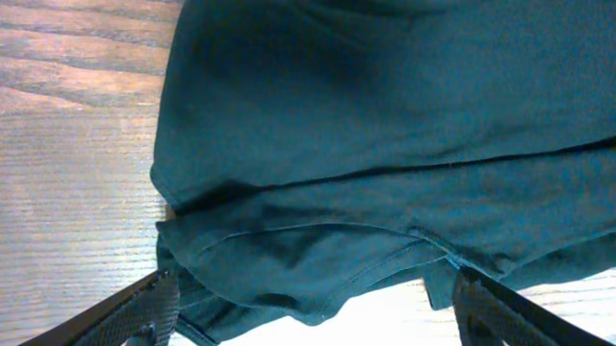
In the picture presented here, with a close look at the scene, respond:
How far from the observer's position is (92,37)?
6.51 inches

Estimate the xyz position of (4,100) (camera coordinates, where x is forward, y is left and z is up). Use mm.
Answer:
(164, 162, 39)

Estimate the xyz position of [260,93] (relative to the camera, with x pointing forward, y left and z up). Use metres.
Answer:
(0.179, 0.029, 0.046)

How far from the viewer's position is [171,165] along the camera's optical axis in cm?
17.8

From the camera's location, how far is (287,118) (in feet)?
0.60

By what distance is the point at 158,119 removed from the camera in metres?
0.17

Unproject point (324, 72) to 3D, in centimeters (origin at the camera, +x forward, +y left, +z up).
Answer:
(18.1, -0.8, 5.9)

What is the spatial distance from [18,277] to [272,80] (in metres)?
0.19

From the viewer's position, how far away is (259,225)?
0.18m

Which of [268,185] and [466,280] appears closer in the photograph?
[466,280]

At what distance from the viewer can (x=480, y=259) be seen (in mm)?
209

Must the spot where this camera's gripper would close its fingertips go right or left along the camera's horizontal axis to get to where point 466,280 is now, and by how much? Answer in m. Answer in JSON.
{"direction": "right", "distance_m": 0.045}

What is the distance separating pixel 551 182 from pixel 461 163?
0.215ft

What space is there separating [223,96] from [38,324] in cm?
17.5

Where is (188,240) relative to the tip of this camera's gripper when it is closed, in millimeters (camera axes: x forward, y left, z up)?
(71, 64, -2)

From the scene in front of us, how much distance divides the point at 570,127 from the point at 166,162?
260 mm

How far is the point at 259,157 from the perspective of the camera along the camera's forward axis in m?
0.18

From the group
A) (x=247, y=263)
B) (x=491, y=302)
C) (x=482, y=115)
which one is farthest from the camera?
(x=482, y=115)

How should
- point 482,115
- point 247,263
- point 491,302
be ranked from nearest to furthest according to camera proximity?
1. point 491,302
2. point 247,263
3. point 482,115

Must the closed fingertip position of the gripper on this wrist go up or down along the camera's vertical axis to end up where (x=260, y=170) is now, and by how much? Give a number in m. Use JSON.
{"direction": "up", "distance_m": 0.036}

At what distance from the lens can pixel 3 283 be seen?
178mm

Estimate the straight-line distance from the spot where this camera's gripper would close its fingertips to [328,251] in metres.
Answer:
0.09

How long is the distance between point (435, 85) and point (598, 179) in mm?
134

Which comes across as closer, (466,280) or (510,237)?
(466,280)

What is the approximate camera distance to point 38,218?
0.18 metres

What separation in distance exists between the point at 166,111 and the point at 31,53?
0.07 m

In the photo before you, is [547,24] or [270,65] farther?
[547,24]
